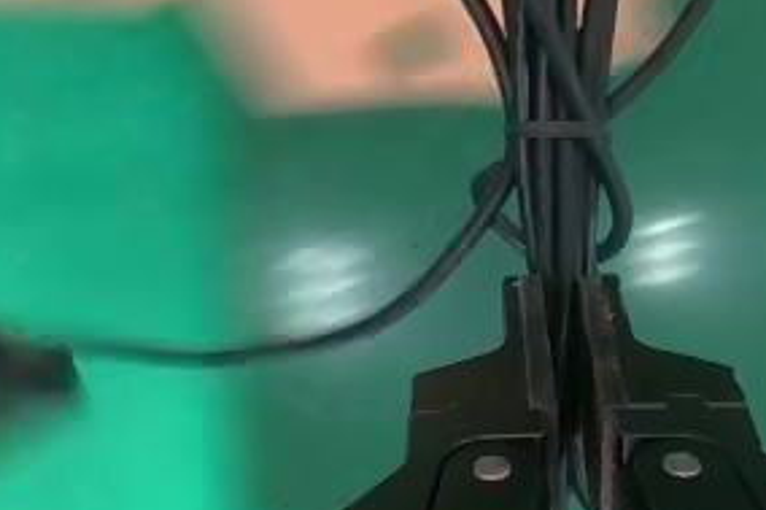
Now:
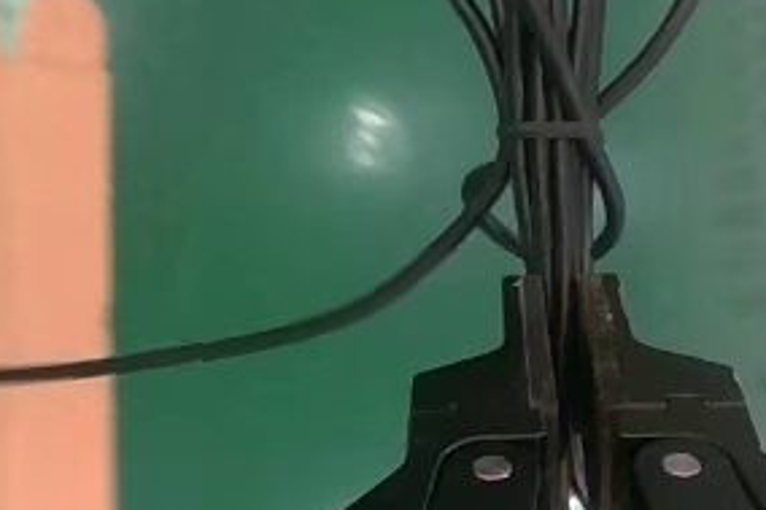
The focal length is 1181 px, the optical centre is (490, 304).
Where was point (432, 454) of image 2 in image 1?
on the gripper
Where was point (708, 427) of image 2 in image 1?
on the gripper
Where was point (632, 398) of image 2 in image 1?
on the gripper
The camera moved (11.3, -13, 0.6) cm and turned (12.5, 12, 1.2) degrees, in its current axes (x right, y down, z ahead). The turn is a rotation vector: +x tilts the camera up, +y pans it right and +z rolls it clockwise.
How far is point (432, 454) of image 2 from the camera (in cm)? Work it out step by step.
Same point in image 1: it moves with the camera, so can't triangulate
Estimated depth ≈ 12.0 cm
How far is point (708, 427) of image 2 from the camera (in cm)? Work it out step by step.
Same point in image 1: it moves with the camera, so can't triangulate
Estimated depth ≈ 12.2 cm
